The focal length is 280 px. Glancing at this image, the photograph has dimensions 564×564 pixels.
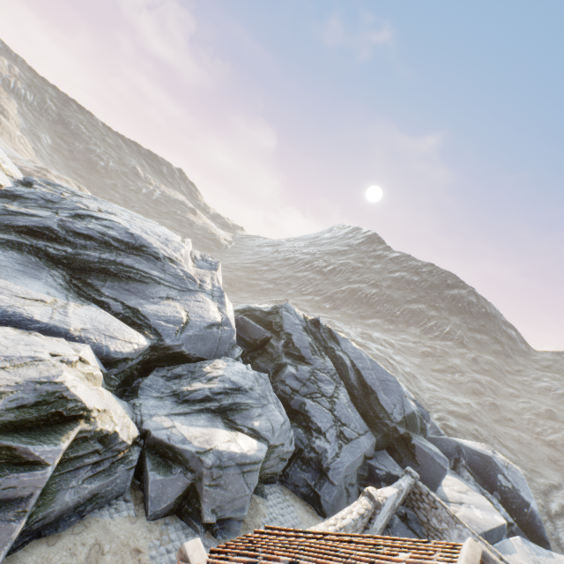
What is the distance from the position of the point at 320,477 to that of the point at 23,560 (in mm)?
11031

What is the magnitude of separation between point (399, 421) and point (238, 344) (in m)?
11.6

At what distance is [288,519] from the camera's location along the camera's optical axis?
38.0ft

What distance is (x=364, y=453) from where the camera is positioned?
14820mm

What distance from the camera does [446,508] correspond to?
13.7m

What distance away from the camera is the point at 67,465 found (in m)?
7.04

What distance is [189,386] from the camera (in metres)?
12.1

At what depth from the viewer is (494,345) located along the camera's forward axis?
79062mm

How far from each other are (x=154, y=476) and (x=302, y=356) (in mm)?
11101

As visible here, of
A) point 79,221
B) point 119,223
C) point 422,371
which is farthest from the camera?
point 422,371

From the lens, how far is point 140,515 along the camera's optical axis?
8422 millimetres

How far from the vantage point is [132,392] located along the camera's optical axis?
11.6 m

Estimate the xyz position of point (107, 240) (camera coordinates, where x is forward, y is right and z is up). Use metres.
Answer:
(14.84, -9.16, 2.20)

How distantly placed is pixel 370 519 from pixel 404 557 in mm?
7084

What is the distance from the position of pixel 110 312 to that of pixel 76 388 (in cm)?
599

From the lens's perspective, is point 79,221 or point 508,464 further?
point 508,464

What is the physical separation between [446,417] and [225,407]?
129 ft

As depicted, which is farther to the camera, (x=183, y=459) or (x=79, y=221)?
(x=79, y=221)

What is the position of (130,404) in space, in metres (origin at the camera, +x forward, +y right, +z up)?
(10.70, -5.73, -4.63)

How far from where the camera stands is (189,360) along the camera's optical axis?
13.7 meters

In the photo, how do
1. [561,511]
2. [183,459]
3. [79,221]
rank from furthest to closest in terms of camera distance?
[561,511] → [79,221] → [183,459]

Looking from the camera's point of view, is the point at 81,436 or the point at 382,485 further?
the point at 382,485

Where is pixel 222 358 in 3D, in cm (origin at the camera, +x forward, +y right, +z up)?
(1515, -320, -409)
